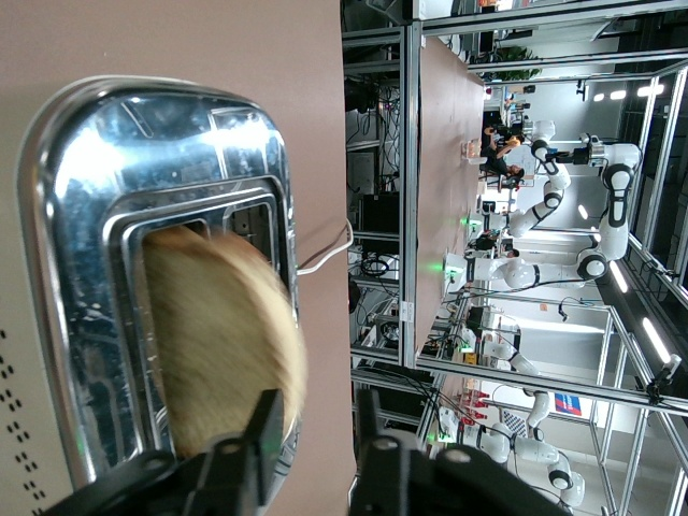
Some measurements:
<question>From the jaws, how far left or right is the bread at pixel (228,335)?</question>
<answer>1.5 inches to the left.</answer>
<question>Given the gripper's current pointing direction, how far ahead of the fingertips is the bread at pixel (228,335)?</question>
<answer>0.3 inches.</answer>
<question>How big a vertical shift, in the gripper's own frame, aims the gripper at the bread at pixel (228,335)?</question>
<answer>1.1 inches up.</answer>
